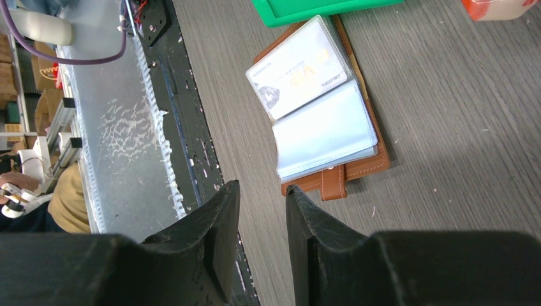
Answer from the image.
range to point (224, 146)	14 in
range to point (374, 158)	8 in
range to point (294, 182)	10 in
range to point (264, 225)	12 in
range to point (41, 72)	121 in
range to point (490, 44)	7 in
